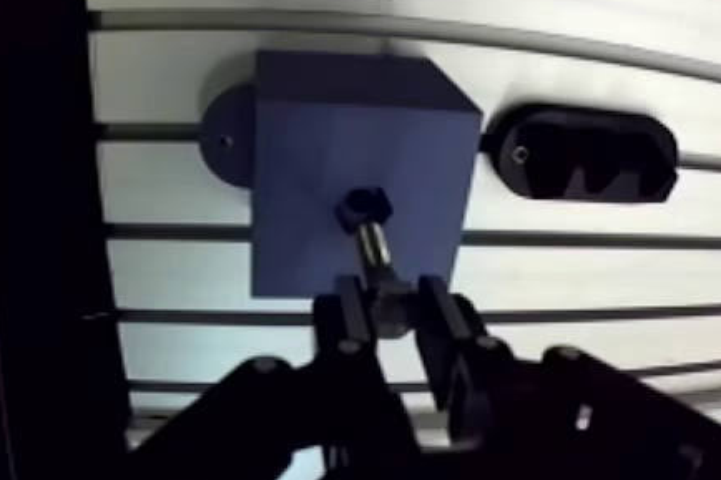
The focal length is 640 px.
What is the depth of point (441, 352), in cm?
14.8
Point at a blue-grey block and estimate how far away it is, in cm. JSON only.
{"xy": [367, 122], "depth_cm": 19.9}
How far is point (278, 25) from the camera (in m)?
0.255
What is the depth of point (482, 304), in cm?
32.7
